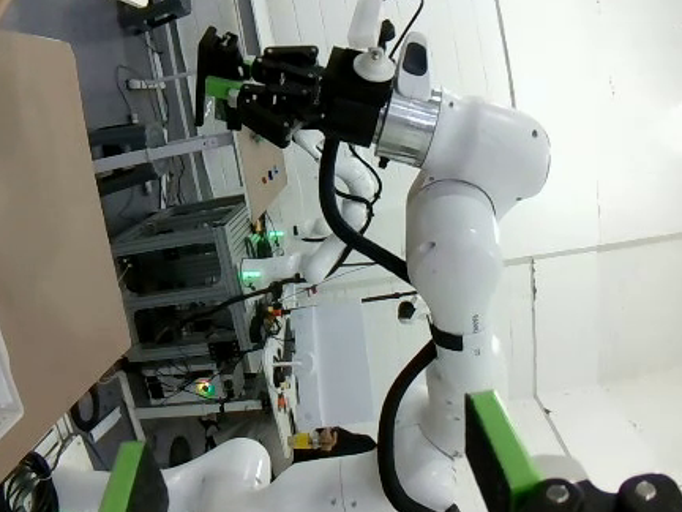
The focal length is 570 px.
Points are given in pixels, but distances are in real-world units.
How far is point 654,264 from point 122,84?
4191 millimetres

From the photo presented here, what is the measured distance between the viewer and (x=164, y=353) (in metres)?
2.832

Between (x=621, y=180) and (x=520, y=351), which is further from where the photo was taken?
(x=520, y=351)

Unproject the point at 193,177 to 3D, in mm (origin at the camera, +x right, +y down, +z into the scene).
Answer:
(-1182, -633, 4485)

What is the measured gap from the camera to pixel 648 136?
4027 millimetres

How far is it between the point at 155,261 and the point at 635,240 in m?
3.617

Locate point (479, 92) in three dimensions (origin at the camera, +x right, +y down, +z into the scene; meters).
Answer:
(1.040, -1.211, 4.082)

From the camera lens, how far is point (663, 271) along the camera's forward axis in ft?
13.995

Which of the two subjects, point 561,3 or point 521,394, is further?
point 521,394

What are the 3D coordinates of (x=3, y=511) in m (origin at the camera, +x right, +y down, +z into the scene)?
(-0.519, 0.400, 0.723)

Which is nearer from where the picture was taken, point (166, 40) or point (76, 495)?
point (76, 495)

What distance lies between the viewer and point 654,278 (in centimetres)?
429.0

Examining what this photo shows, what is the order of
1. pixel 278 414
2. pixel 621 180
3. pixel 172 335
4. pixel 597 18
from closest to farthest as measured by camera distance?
1. pixel 278 414
2. pixel 172 335
3. pixel 597 18
4. pixel 621 180

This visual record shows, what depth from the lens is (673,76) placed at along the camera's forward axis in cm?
388.4

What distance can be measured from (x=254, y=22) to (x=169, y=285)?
1551mm

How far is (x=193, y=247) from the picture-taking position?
2.840 meters

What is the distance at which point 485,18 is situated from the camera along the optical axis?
3.942 meters

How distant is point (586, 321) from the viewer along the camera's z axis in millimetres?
4431

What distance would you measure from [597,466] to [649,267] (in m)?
1.697

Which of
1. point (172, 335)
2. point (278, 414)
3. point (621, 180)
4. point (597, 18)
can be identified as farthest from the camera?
point (621, 180)

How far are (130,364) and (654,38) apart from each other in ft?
14.333

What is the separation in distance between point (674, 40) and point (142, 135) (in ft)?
13.098

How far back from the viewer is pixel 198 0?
4.122m
